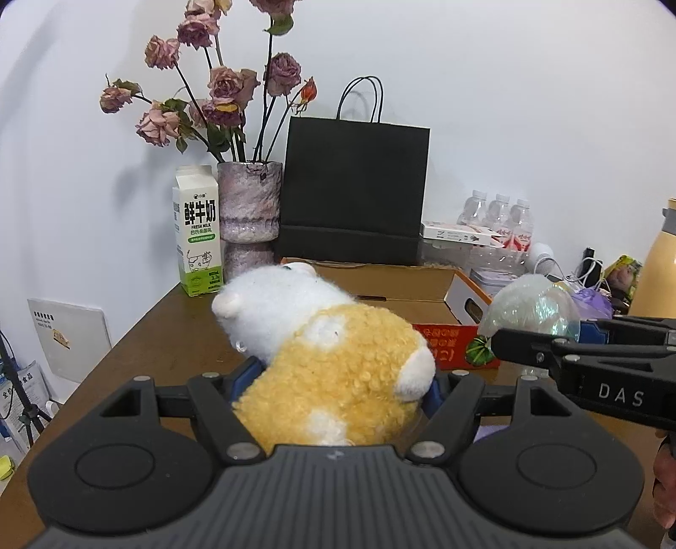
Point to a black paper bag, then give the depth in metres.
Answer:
(355, 194), 0.543 metres

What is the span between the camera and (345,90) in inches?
22.17

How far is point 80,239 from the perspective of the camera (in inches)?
26.22

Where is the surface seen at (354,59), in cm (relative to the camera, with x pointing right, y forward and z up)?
(3.9, 54.4, 46.9)

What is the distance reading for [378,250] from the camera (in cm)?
57.1

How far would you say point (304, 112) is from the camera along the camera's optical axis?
586 millimetres

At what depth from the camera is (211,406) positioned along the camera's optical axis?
79 mm

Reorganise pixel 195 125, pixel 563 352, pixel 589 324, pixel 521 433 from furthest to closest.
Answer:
pixel 195 125 > pixel 589 324 > pixel 563 352 > pixel 521 433

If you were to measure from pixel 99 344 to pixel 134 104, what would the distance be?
71.0cm

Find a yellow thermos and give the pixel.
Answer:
(659, 262)

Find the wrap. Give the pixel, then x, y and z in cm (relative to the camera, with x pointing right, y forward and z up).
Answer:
(530, 308), at (11.0, 15.3, -1.6)

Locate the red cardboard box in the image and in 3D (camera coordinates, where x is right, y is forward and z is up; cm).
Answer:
(423,292), at (16.7, 58.9, -2.0)

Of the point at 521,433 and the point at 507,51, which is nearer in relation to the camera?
the point at 521,433

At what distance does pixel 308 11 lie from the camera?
49.8 cm

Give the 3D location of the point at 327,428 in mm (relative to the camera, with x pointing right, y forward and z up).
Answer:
(-3, 88, -44)

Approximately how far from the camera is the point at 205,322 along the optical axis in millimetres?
462

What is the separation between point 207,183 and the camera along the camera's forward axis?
0.503m

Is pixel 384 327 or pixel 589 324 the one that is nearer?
pixel 384 327

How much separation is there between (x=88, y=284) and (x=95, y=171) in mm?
329

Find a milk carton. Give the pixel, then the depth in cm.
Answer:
[197, 230], 51.0 cm

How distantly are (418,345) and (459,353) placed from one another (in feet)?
1.002

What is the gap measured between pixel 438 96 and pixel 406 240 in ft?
1.109
